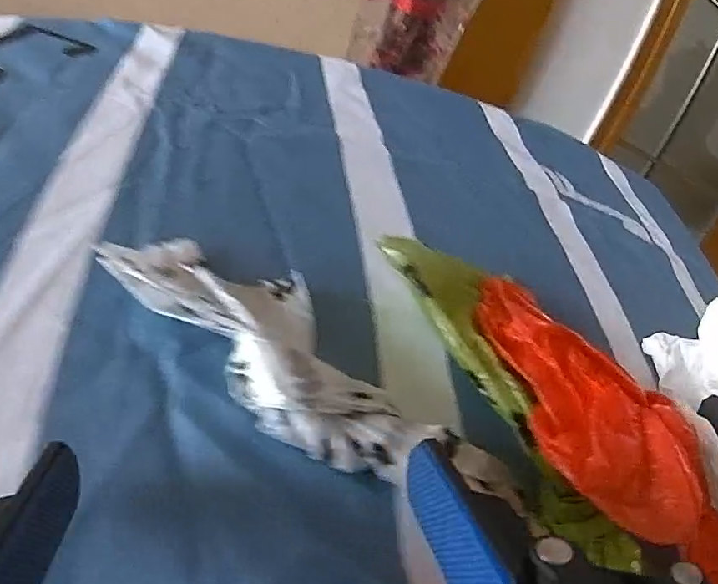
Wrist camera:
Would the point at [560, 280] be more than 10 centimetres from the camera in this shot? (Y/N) Y
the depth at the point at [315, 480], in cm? roughly 13.7 centimetres
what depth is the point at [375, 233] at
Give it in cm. roughly 22.5 centimetres
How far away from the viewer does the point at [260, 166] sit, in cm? roughly 23.2 centimetres
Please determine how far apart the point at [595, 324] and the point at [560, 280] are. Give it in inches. roughly 1.2 inches
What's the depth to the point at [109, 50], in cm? roughly 27.9 centimetres
